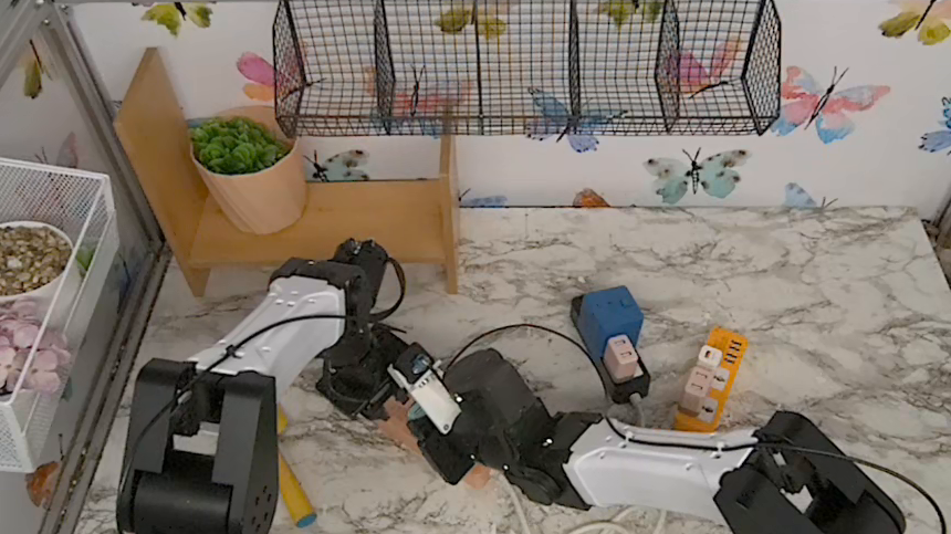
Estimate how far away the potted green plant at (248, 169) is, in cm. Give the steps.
Actual span ≈ 13.9 cm
Endpoints: (192, 169), (305, 169)
Span in pixels = 305 − 192 = 113 px
Focal length ≈ 830 px
Depth = focal length × actual span / span in pixels = 830 × 13.9 / 113 = 102.1 cm
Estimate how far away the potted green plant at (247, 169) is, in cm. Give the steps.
Actual span ≈ 16.5 cm
Endpoints: (247, 105), (247, 233)
Span in pixels = 233 − 105 = 128 px
Depth = focal length × actual span / span in pixels = 830 × 16.5 / 128 = 107.0 cm
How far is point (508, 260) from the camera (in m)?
1.193
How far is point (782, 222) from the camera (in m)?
1.234
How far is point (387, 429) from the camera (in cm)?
99.7
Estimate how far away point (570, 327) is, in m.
1.112
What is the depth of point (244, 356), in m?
0.606
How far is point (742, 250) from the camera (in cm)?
120.7
